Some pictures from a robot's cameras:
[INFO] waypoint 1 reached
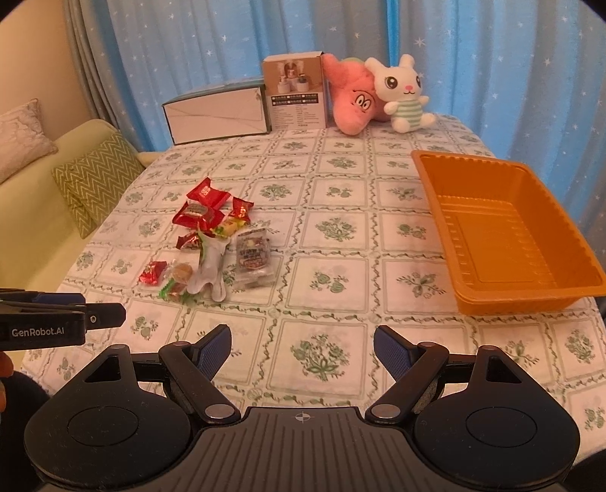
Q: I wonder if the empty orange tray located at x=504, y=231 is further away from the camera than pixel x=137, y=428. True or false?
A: true
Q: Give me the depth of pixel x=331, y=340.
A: 26.4 cm
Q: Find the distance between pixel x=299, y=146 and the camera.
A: 56.8 cm
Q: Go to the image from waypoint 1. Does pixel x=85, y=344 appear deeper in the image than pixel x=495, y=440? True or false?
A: true
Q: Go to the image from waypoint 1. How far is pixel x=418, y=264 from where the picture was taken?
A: 31.3 cm
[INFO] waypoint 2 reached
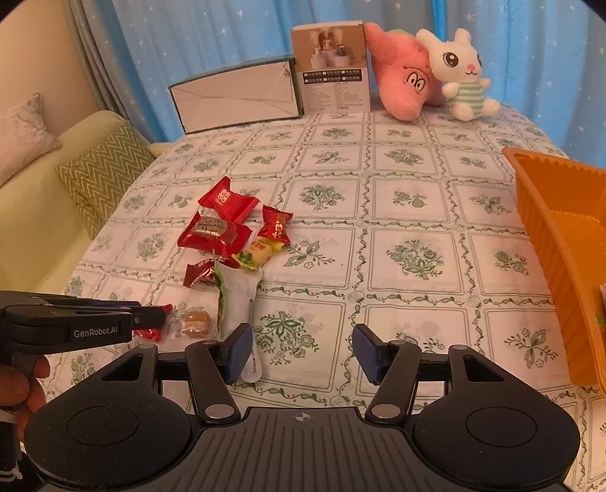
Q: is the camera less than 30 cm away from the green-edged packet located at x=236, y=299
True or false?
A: true
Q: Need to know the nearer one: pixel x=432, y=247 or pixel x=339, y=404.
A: pixel x=339, y=404
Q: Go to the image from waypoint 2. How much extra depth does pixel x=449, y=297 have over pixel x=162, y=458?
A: 17.4 cm
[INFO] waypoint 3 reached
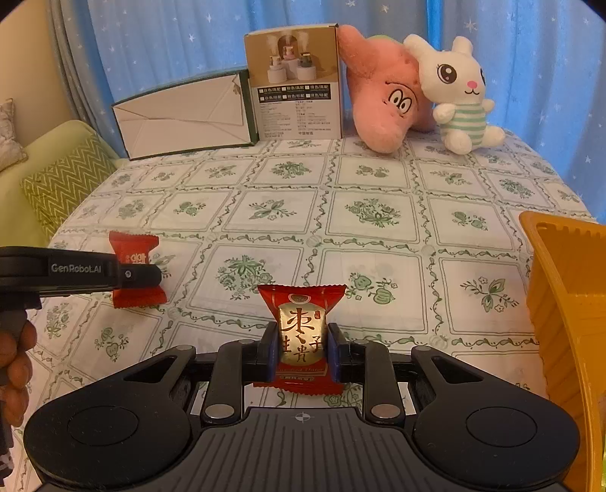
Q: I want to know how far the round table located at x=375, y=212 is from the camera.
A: 27.1 cm
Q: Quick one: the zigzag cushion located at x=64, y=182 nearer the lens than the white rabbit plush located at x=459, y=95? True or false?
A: false
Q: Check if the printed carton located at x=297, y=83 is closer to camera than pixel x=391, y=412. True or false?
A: false
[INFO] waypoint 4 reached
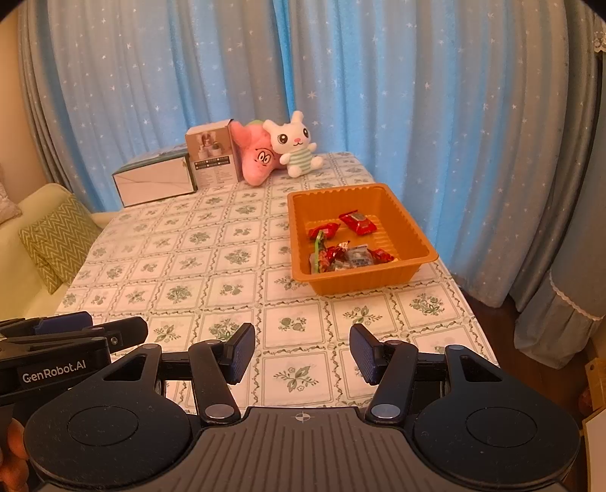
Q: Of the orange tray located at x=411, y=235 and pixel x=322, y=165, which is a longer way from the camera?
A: pixel x=322, y=165
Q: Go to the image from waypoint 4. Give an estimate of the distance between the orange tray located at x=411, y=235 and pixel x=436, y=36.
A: 76.3 cm
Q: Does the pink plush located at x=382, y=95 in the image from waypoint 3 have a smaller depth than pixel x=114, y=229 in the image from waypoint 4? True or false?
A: true
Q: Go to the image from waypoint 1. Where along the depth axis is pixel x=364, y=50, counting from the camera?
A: 61.9 cm
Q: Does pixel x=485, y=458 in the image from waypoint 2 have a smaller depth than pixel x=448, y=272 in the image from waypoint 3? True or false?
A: true
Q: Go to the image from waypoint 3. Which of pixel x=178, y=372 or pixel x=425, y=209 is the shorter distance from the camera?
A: pixel x=178, y=372
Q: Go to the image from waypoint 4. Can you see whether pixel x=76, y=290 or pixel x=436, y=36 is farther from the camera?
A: pixel x=436, y=36
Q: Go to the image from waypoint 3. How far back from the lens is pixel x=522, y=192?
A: 28.3 cm
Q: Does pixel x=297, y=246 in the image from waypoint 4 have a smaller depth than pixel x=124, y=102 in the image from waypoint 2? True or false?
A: true
